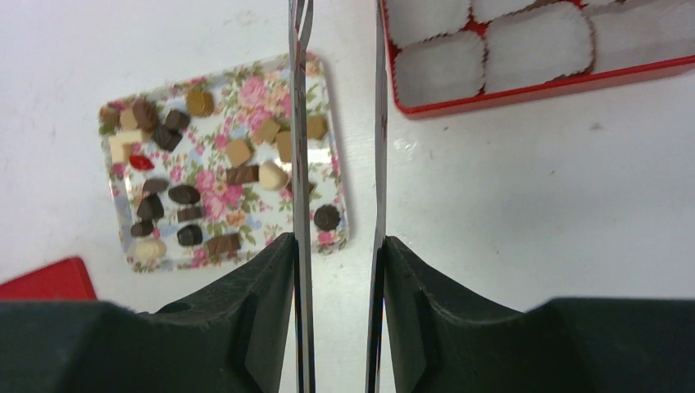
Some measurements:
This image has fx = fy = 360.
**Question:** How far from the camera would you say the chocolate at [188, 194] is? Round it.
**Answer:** about 41 cm

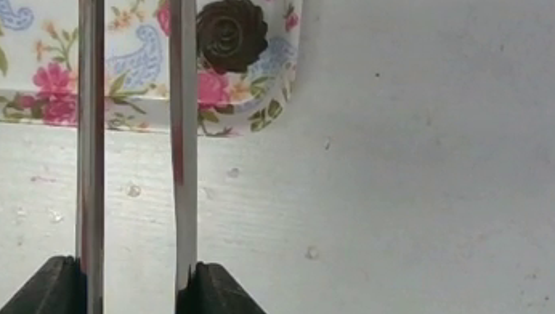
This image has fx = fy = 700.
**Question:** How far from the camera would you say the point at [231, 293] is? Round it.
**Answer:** about 12 cm

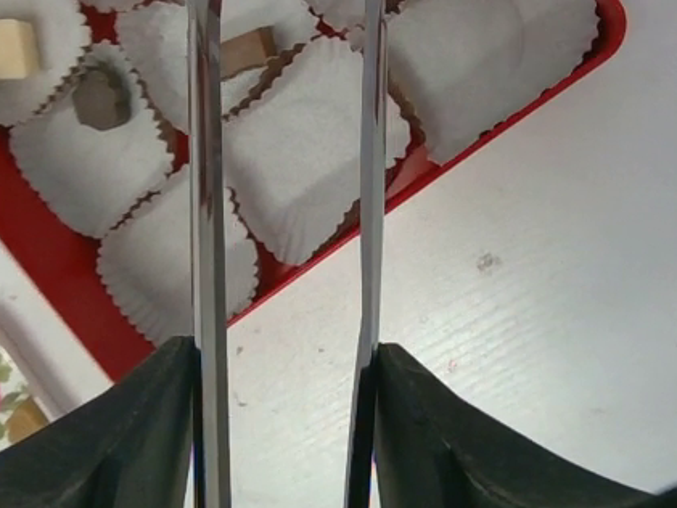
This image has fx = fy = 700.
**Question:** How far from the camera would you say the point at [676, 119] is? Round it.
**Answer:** about 29 cm

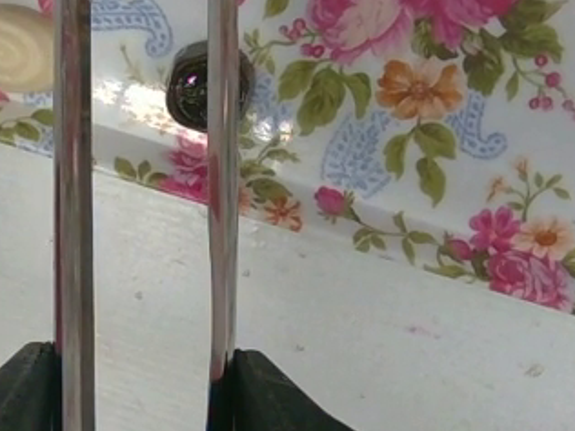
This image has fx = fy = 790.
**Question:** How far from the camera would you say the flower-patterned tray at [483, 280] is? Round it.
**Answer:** about 26 cm

